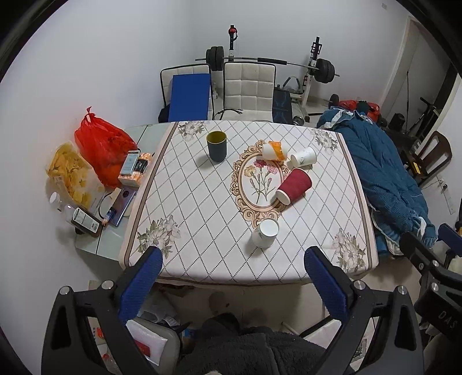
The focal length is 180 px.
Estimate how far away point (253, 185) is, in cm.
62.7
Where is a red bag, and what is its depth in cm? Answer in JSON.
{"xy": [101, 144], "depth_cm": 53.1}
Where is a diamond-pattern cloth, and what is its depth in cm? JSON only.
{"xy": [202, 219], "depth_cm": 56.5}
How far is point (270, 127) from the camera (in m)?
0.798
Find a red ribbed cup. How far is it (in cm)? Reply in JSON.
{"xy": [294, 185], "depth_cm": 54.5}
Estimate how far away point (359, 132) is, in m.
1.369
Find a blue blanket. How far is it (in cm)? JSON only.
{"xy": [384, 176], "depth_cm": 105.2}
